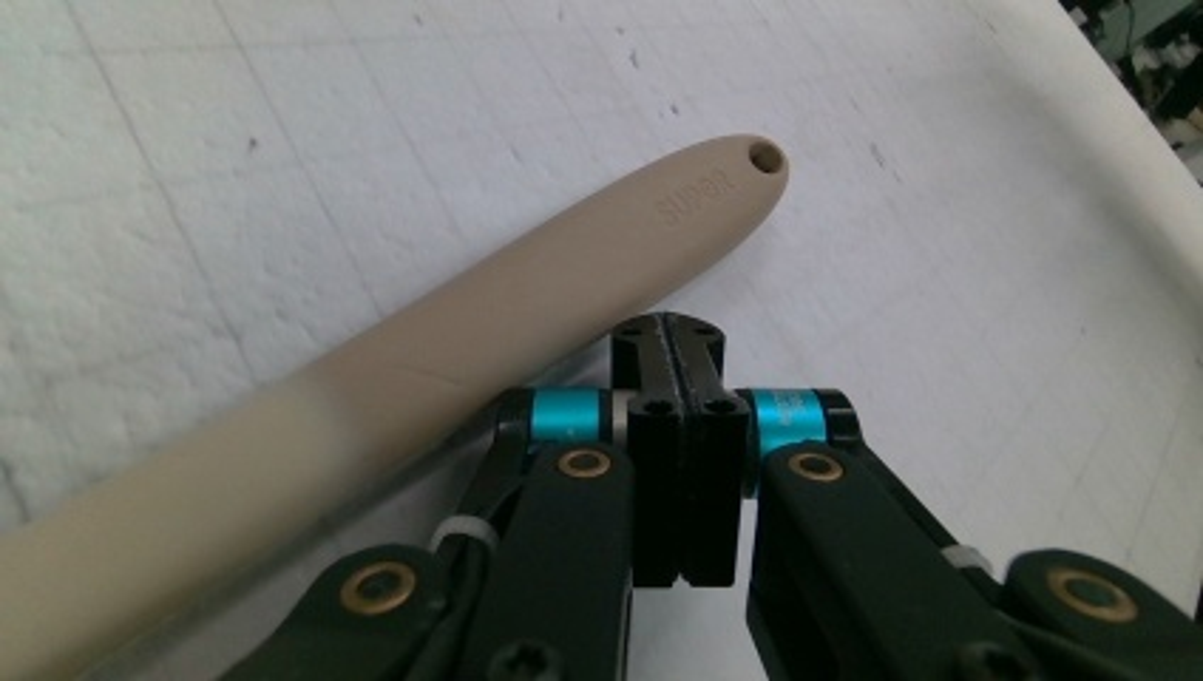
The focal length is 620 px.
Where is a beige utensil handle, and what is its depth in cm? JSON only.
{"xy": [106, 566], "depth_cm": 5.7}
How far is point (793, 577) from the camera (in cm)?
6.1
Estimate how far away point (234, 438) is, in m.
0.07
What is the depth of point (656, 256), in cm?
10.0
